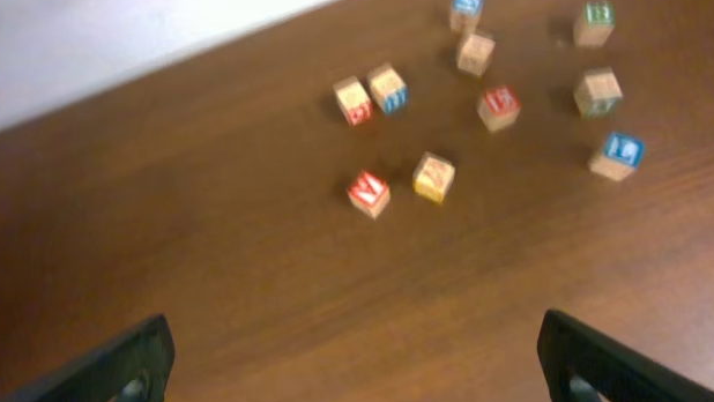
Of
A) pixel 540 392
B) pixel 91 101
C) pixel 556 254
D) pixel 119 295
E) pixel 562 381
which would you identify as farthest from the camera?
pixel 91 101

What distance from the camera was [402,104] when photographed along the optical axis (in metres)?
0.447

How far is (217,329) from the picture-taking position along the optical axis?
37.8 cm

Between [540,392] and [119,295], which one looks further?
[119,295]

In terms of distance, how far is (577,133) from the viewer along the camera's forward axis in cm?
40.6

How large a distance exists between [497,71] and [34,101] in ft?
1.993

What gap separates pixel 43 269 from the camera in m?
0.428

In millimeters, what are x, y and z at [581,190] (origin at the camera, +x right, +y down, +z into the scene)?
(231, -11, 383)

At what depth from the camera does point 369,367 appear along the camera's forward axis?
0.347 m

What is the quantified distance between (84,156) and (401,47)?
432 mm

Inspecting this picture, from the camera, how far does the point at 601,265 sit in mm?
354

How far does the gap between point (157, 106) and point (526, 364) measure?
523 mm

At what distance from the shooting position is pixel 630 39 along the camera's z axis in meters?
0.442

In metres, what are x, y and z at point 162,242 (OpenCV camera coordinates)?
(-0.220, 0.046, 0.422)

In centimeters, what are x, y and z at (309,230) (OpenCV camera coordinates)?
(-5.2, 3.2, 40.5)

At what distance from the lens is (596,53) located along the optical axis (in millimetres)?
441

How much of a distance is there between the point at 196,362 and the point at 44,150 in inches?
14.33

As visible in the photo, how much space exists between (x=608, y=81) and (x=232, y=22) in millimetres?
463

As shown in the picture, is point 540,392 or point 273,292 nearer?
point 540,392

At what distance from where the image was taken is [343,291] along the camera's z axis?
37.6 centimetres

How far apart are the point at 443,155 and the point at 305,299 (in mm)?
214

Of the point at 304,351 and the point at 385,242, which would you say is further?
the point at 385,242

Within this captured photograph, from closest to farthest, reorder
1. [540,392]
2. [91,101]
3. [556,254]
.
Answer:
[540,392] < [556,254] < [91,101]
